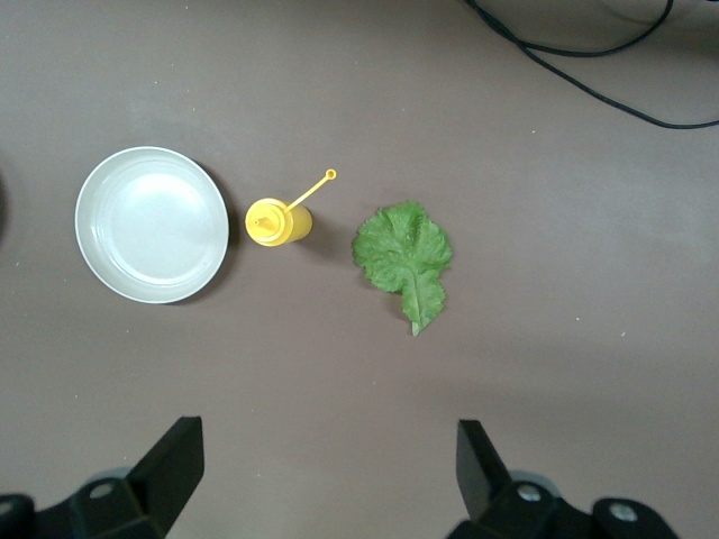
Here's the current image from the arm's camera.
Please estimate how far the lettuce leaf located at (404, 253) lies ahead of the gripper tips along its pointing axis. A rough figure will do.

about 15in

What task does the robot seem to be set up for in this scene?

Picking up and moving tabletop items

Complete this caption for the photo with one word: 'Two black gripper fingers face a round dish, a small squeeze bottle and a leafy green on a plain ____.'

Surface

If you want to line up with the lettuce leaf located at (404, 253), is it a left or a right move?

right

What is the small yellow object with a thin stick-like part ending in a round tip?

It looks like a small yellow condiment squeeze bottle with its cap strap sticking out.

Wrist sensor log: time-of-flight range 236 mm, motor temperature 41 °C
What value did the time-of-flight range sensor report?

236 mm

